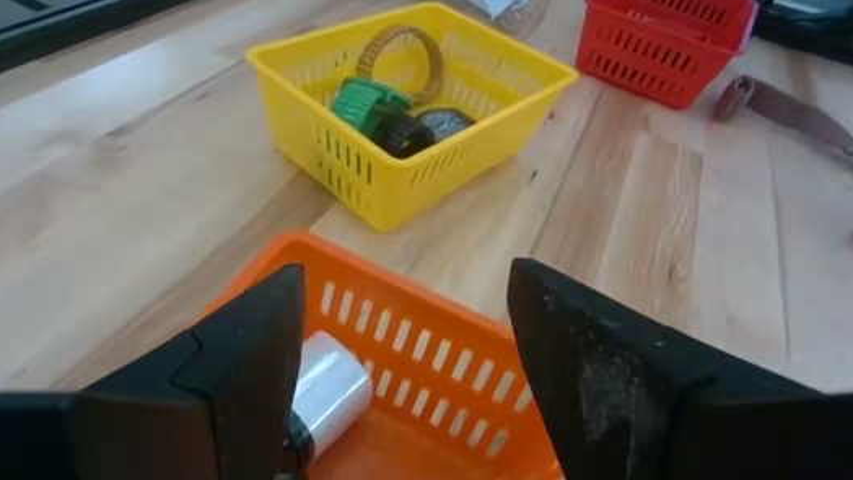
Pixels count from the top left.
If the gripper stays perfectly still, does the yellow bin near 508,82 have to move to the right to line up with it?

nope

Should the robot move its gripper left or right to get away from the orange bin near 450,427?

left

Thinking about the orange bin near 450,427, would the yellow bin near 508,82 need to go farther away from the camera or closer to the camera to end up in the same spot?

closer

vertically in the picture, does the orange bin near 450,427 go down or up to reach the yellow bin near 508,82?

up

